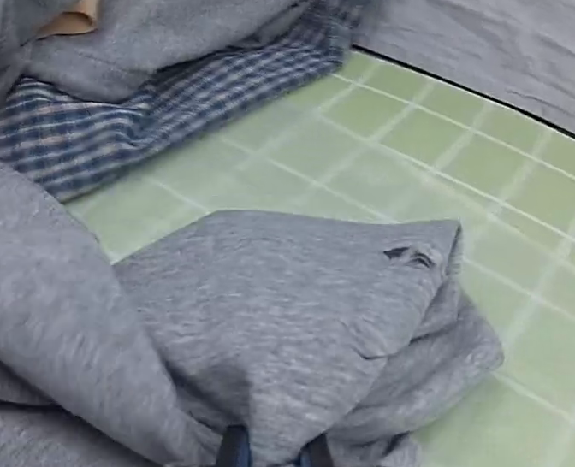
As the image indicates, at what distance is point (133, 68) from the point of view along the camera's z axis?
12.48 inches

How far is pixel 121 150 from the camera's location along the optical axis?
293 mm

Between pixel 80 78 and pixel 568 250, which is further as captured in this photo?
pixel 80 78

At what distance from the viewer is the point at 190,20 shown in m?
0.35

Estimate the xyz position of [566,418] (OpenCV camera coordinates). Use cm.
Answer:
(10.2, 6.5, 20.8)

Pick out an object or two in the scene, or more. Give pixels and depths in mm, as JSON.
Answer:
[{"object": "green checked mat", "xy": [566, 239], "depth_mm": 274}]

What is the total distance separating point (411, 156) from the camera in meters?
0.31

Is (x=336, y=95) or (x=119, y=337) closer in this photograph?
(x=119, y=337)

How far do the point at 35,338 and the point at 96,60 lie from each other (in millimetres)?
202

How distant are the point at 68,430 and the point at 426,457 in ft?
0.38

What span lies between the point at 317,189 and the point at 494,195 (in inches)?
3.34

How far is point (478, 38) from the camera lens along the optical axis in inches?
13.96

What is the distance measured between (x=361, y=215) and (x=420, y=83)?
12.3 centimetres

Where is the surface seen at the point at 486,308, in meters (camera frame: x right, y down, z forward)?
(0.079, 0.029, 0.244)

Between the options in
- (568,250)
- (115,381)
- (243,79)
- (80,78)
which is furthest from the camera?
(243,79)

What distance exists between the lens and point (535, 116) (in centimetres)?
34.8

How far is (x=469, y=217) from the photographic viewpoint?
0.925ft

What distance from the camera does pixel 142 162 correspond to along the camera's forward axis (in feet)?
1.01
